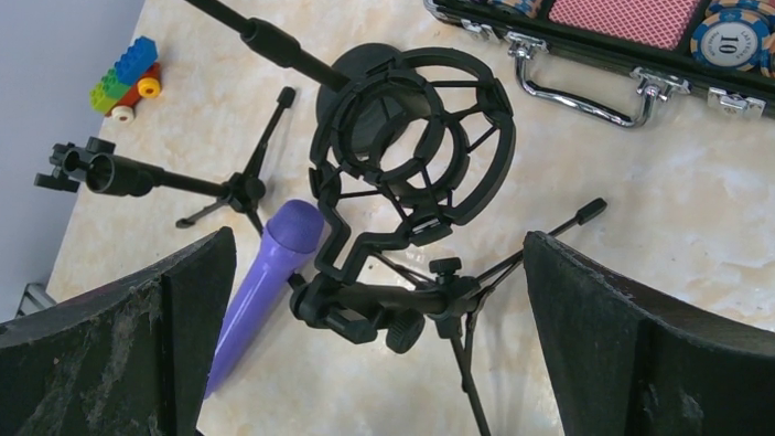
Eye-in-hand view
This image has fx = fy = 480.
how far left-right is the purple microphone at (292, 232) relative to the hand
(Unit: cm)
Left 7.9 cm.
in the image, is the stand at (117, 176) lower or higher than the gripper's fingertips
Higher.
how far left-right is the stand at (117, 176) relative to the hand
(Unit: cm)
Left 18.1 cm.
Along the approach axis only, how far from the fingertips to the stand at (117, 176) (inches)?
4.9 in.
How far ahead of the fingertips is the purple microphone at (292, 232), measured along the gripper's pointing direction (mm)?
141 mm.
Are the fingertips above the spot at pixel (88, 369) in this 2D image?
Yes.
